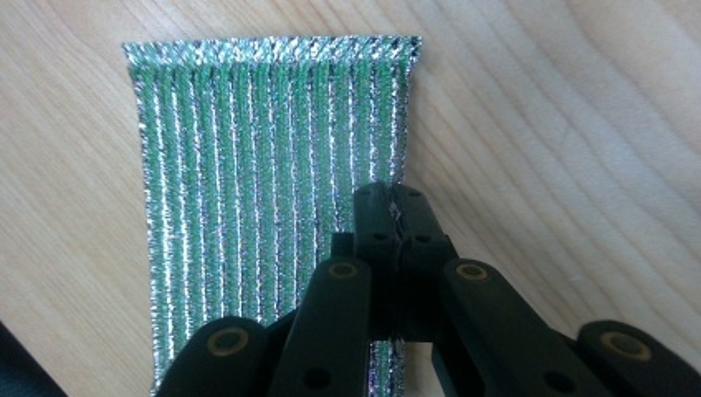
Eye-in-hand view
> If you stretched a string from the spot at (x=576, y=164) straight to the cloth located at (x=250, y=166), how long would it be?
10.1 cm
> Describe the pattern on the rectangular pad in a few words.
Green and shiny silver stripes
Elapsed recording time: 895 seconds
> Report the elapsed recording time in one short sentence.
The elapsed recording time is 895 seconds.
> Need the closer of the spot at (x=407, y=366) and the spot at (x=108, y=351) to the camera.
the spot at (x=407, y=366)
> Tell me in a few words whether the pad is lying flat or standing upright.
Lying flat
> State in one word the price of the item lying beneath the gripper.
Unknown
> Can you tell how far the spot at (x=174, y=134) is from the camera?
10.9 cm
